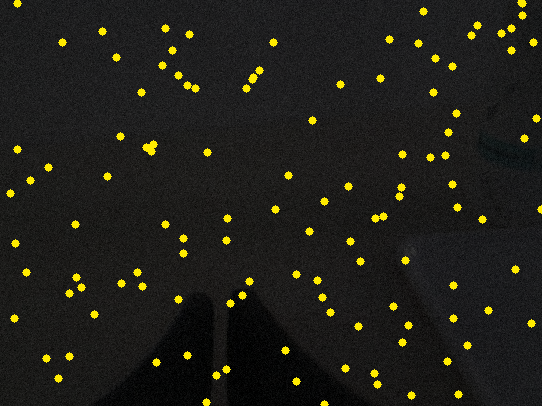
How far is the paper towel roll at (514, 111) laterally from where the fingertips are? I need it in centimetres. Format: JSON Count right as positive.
{"right_cm": 23.1}
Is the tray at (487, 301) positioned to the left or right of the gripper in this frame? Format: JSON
{"result": "right"}
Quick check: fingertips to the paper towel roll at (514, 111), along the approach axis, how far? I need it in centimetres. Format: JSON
{"result_cm": 29.7}
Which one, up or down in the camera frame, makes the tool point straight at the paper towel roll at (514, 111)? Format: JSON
{"result": "up"}
